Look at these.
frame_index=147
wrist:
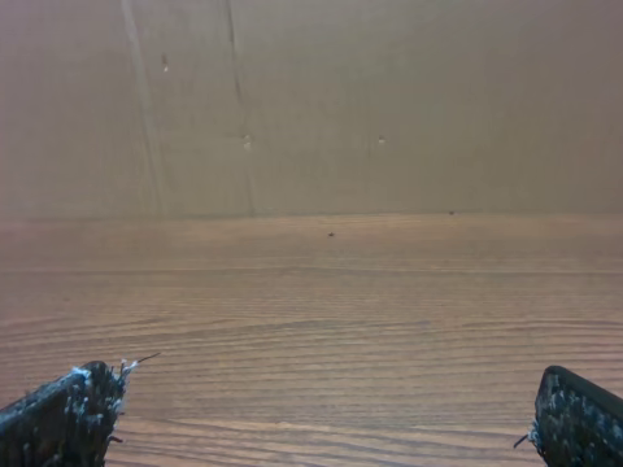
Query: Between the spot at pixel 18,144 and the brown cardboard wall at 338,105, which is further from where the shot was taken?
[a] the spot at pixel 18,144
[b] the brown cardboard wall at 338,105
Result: a
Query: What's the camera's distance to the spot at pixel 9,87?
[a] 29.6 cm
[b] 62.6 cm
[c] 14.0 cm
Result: b
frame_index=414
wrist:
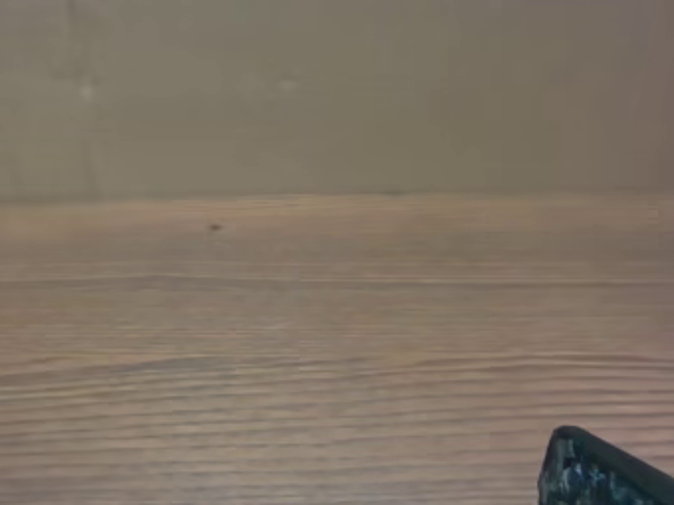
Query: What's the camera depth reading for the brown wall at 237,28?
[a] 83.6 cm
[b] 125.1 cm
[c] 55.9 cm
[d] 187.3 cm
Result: c
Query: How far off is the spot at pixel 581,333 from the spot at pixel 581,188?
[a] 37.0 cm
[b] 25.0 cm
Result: b
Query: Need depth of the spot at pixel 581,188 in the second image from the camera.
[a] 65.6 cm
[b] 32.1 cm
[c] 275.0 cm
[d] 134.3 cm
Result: a
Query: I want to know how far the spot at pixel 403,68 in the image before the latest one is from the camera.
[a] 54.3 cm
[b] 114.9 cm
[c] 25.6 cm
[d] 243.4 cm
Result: a
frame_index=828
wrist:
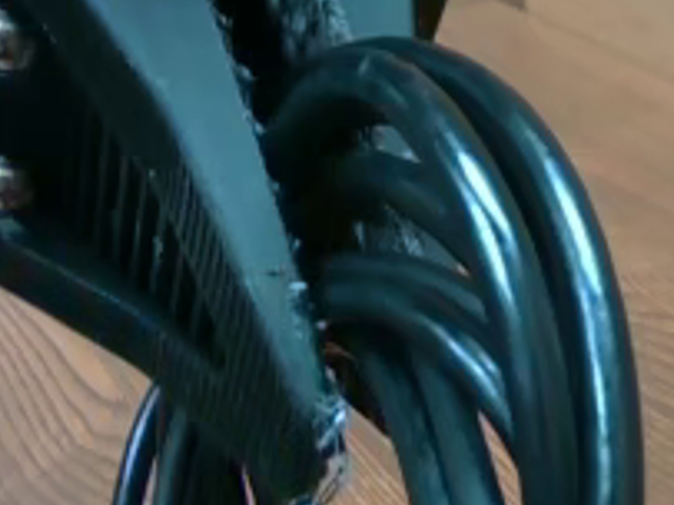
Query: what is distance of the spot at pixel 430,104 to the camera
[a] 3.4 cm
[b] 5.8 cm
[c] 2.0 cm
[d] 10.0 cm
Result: d
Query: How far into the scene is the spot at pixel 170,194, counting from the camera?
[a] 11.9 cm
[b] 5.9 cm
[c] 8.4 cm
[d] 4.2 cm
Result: a
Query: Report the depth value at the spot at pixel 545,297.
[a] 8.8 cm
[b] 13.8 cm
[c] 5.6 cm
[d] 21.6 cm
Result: a
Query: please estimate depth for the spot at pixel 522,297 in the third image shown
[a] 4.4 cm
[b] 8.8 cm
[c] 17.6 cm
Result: b
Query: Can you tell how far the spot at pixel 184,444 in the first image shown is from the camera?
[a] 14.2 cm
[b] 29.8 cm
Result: b
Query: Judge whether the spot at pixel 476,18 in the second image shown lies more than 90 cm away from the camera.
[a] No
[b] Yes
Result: a
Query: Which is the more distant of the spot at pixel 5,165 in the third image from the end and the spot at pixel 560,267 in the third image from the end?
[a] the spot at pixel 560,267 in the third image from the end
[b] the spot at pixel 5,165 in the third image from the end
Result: b
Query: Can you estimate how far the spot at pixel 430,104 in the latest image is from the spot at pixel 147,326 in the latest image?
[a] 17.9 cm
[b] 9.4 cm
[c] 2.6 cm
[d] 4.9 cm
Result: d
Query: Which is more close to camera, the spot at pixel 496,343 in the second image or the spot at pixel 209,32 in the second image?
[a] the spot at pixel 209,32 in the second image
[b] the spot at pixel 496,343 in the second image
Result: b
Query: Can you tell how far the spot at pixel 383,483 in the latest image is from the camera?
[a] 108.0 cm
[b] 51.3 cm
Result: b
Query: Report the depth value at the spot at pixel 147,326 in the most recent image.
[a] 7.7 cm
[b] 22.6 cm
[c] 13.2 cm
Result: c
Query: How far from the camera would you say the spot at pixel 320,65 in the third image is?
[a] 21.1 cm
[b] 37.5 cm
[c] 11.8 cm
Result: c
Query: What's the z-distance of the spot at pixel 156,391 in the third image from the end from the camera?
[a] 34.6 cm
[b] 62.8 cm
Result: a
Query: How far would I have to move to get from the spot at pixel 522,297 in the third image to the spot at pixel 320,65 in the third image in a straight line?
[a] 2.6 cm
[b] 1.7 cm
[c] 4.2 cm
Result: c
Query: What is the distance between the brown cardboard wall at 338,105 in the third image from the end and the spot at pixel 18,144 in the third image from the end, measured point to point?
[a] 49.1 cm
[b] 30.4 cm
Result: a
